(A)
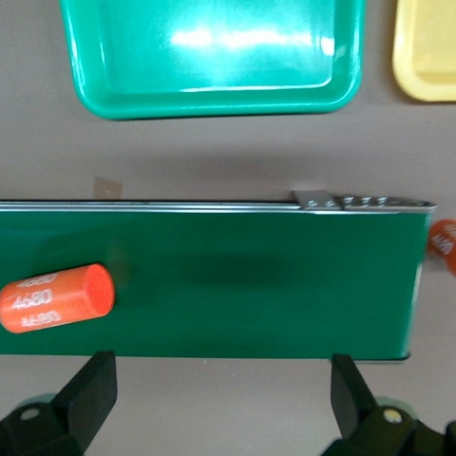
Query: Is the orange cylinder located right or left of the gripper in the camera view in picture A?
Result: left
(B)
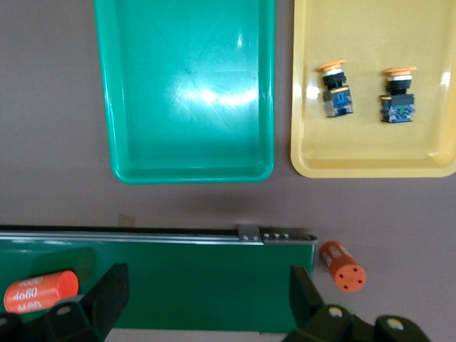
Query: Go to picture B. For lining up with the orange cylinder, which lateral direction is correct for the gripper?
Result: right
